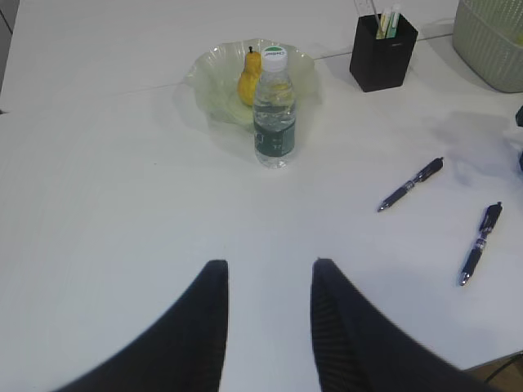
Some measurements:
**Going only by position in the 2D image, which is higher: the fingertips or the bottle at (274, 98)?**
The bottle at (274, 98) is higher in the 2D image.

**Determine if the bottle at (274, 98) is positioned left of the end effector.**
No

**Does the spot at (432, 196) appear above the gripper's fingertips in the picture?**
Yes.

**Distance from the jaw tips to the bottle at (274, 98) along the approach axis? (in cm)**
Roughly 41.4 cm ahead of the tips.

